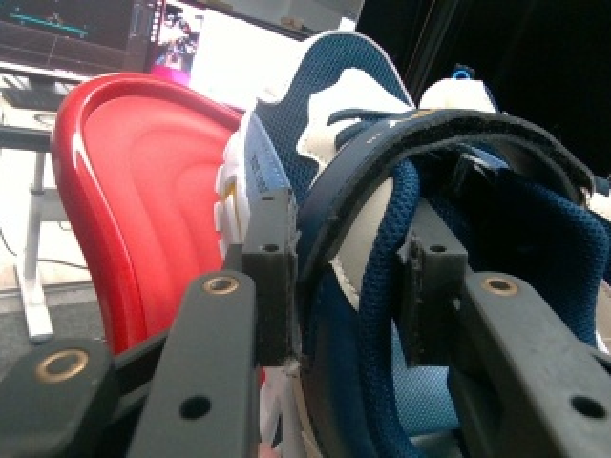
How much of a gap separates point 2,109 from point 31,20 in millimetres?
321

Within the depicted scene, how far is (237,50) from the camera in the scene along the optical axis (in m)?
1.707

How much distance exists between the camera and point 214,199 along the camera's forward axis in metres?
0.256

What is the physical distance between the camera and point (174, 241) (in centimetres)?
22.1

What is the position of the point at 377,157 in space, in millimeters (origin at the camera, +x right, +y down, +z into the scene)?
(16, -16, 93)

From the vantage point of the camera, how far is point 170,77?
5.360 feet

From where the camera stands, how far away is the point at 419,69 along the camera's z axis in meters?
1.390

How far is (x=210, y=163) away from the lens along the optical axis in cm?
26.8

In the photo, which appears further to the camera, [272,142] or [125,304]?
[125,304]

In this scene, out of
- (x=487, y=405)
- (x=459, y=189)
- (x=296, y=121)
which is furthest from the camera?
(x=296, y=121)

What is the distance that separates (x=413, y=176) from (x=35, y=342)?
5.312 feet

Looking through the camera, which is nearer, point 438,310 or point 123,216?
point 438,310

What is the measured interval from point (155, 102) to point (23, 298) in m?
1.590

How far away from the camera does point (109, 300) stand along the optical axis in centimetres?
18.2

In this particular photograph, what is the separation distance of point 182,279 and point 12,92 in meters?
1.367

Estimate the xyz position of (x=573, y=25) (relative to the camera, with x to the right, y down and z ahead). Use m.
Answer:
(0.807, -0.612, 1.222)

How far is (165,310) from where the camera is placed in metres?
0.195
